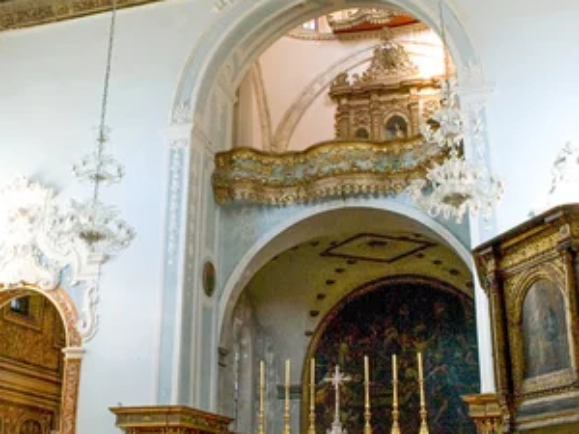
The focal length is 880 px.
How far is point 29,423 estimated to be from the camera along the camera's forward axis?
16498 mm

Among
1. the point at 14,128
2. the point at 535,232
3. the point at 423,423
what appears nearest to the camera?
the point at 535,232

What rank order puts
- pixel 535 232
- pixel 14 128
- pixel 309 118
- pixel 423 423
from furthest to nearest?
pixel 309 118, pixel 14 128, pixel 423 423, pixel 535 232

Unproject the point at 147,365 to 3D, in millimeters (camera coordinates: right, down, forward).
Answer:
(-2095, 2194, 12924)

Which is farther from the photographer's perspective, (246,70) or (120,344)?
(246,70)

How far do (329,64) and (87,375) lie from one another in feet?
32.9

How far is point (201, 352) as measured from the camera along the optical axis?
1350cm

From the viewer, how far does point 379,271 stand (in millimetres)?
17967

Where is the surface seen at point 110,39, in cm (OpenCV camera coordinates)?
(-308, -307, 1487)

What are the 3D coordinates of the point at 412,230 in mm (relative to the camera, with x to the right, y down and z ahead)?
(2053, 221, 15215)

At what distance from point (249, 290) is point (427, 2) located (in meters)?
6.98

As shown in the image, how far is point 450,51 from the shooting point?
13.1 metres

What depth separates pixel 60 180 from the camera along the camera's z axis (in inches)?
565

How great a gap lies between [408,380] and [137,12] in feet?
28.4

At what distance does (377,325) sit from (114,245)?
254 inches

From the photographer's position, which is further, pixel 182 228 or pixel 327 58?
pixel 327 58

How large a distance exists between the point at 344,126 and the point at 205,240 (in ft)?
19.6

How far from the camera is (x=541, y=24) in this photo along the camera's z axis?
13.1 metres

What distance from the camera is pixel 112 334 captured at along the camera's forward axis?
13.3m

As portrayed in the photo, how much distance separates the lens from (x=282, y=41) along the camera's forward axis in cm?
1988

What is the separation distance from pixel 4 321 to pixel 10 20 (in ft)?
18.3

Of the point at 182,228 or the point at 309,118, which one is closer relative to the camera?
the point at 182,228

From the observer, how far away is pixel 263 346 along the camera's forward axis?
17782 mm
